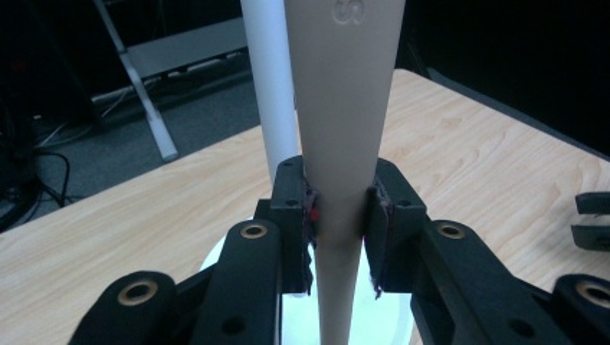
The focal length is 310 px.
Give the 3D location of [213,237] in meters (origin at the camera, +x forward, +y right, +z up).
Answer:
(0.361, -0.106, -0.075)

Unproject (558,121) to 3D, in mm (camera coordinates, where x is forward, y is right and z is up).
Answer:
(1157, 948, 192)

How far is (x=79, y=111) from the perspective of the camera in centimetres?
147.3

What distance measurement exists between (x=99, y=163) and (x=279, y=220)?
1.572 m

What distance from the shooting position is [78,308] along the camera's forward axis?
1.018 feet

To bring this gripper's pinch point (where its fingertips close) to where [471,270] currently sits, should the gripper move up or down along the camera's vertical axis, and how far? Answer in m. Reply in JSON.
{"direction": "down", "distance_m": 0.017}

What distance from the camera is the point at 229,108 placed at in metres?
1.614

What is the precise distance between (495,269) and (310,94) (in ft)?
0.169

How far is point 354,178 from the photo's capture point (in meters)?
0.081

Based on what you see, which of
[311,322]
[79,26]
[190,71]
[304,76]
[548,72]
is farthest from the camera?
[190,71]

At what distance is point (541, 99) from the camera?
1164 millimetres

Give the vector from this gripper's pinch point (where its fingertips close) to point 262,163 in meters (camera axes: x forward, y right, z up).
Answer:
(0.334, -0.070, 0.016)

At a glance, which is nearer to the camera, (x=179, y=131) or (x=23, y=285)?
(x=23, y=285)

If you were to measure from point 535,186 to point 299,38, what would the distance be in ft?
1.415

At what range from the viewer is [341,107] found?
0.068 m

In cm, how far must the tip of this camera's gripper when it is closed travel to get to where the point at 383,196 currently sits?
3.0

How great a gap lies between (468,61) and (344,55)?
4.931ft

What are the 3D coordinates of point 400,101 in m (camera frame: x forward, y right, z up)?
(0.537, 0.164, 0.123)

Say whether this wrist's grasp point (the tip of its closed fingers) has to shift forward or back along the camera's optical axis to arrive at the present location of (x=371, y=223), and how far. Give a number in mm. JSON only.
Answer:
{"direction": "back", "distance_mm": 22}

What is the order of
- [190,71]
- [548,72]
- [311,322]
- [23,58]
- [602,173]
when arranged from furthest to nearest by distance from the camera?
[190,71] > [23,58] > [548,72] > [602,173] > [311,322]

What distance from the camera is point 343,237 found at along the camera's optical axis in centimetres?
9.4

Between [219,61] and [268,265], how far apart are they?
217.2 centimetres

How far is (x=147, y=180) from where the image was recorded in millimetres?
437

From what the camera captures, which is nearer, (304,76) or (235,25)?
(304,76)

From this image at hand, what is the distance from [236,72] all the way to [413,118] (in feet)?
5.255

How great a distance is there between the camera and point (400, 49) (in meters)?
1.425

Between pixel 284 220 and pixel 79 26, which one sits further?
pixel 79 26
